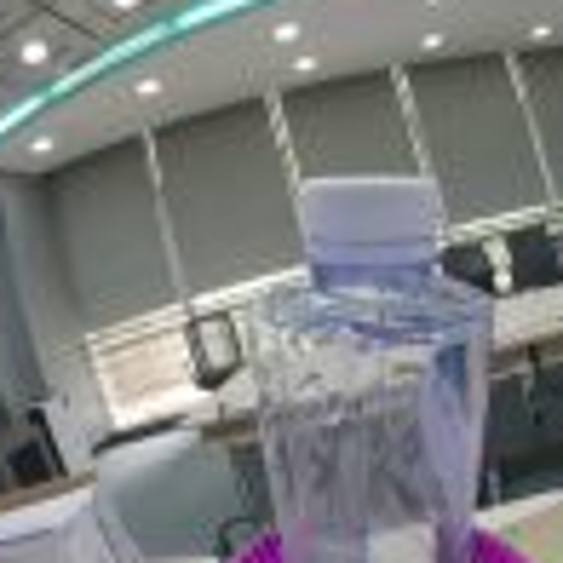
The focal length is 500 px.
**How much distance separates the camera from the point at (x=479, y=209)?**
5.04 m

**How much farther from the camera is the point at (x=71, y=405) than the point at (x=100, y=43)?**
1.58 m

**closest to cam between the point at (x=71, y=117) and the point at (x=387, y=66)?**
The point at (x=71, y=117)

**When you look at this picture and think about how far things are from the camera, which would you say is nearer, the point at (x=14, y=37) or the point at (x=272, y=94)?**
The point at (x=14, y=37)

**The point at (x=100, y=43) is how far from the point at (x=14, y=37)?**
0.72 m

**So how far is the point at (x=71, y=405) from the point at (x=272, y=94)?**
3.78 m

